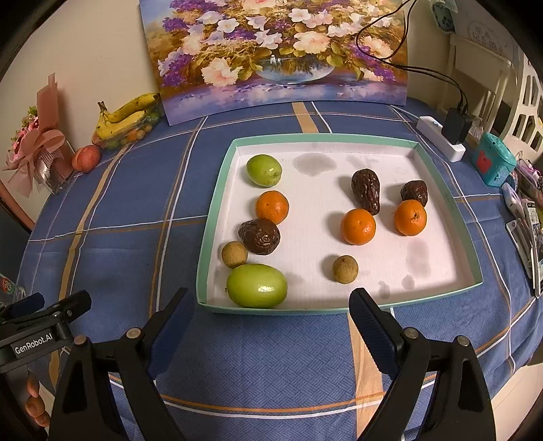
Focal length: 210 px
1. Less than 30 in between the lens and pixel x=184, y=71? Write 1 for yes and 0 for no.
1
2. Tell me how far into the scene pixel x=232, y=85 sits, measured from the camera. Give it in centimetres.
35 cm
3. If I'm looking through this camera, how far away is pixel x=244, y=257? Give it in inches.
8 in
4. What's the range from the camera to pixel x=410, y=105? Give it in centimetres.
38 cm
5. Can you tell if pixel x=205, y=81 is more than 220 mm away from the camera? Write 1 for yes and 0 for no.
1
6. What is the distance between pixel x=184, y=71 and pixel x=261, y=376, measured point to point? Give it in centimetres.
53 cm
